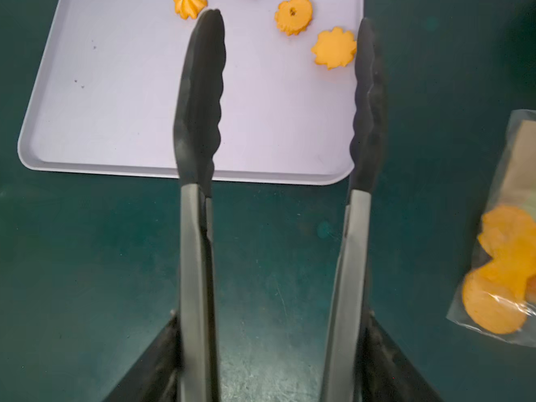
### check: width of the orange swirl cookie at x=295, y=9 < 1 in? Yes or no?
No

